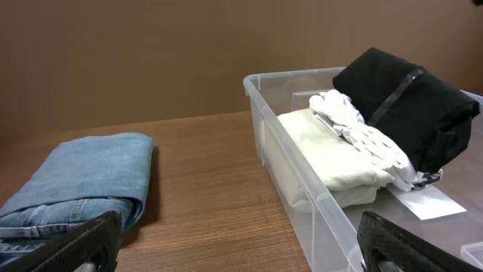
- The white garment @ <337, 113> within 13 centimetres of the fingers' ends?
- no
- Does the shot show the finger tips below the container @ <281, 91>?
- yes
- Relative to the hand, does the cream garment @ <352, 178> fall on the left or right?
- right
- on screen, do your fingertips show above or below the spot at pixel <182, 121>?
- below
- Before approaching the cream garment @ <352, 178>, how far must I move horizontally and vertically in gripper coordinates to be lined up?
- right: 13.1 centimetres, down: 10.0 centimetres
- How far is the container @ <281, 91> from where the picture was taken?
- about 44.4 centimetres
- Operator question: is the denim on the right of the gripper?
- no
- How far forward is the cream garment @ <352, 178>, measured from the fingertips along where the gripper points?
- about 16.7 centimetres
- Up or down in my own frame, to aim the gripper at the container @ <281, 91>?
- down
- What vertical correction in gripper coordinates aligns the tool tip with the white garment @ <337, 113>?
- down: 6.4 centimetres
